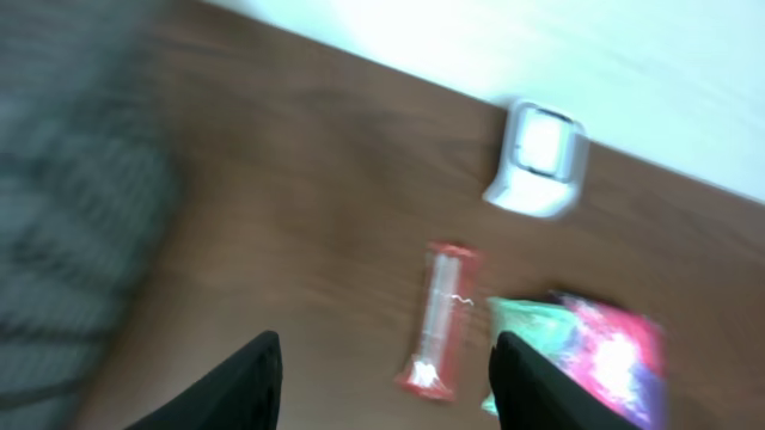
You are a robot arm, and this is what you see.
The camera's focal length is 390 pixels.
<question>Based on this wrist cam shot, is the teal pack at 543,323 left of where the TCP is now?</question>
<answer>No</answer>
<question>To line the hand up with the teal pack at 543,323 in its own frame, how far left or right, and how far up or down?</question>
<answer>Right by 17.3 centimetres, down by 22.1 centimetres</answer>
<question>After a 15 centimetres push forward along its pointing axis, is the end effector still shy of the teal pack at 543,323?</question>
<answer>Yes</answer>
